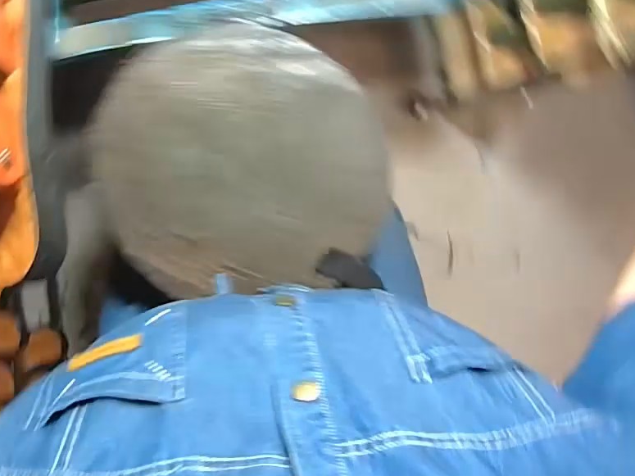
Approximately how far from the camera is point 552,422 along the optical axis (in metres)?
0.25

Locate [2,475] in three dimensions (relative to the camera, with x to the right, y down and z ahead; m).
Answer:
(-0.154, 0.137, 0.210)

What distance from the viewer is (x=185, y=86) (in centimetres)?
56.6

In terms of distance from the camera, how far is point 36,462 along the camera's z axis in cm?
22.5

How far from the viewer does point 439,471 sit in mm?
221

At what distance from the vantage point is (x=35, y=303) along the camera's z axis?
120.7cm

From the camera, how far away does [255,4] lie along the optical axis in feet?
1.95

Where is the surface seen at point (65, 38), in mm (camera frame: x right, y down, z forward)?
(-314, -246, 540)

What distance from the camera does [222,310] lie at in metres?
0.34

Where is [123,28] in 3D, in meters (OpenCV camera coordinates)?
(-0.241, -0.261, 0.562)

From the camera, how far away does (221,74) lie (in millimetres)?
567

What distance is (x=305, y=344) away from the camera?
30.9cm
